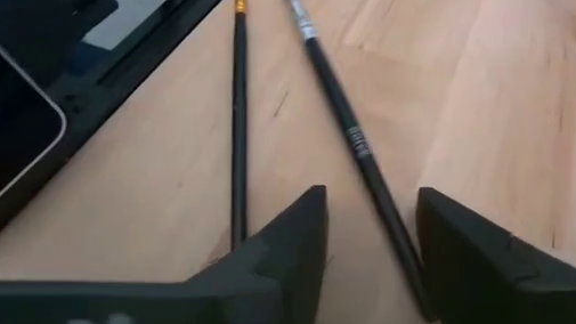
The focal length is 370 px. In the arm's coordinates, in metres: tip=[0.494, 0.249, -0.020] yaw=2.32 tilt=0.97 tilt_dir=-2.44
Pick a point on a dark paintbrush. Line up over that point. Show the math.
Dark paintbrush: pixel (357, 142)
Spot straight below the gripper: (378, 223)
Gap right in the picture ≈ -0.007 m
Gap up in the picture ≈ 0.016 m
Picture right, in the arm's axes = (cos(yaw), sin(yaw)) = (cos(2.32), sin(2.32)) = (-0.681, 0.732)
Picture up, in the arm's axes = (-sin(yaw), cos(yaw)) = (-0.732, -0.681)
Move = gap right × picture right + gap up × picture up = -0.007 × (-0.681, 0.732) + 0.016 × (-0.732, -0.681) = (-0.007, -0.016) m
New position = tip + move = (0.494, 0.249) + (-0.007, -0.016) = (0.487, 0.233) m
Distance to move = √((-0.007)² + (-0.016)²) = 0.017 m
Lined up before moving (within 0.02 m)? 0.017 < 0.02, so yes
